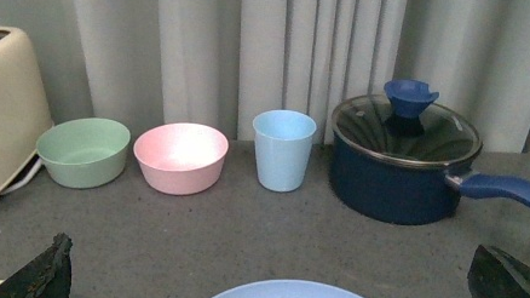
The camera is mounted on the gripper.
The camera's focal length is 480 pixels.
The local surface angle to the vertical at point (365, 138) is 87 deg.
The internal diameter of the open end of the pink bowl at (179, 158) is 11.0 cm.
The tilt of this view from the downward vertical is 59 deg.
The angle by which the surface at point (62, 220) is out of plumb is 90 deg.
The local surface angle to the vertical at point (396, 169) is 3 deg.
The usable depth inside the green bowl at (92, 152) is 3.8 cm.
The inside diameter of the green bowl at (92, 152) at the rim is 11.1 cm.
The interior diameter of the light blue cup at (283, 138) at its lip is 7.4 cm.
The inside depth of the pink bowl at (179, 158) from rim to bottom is 4.1 cm.
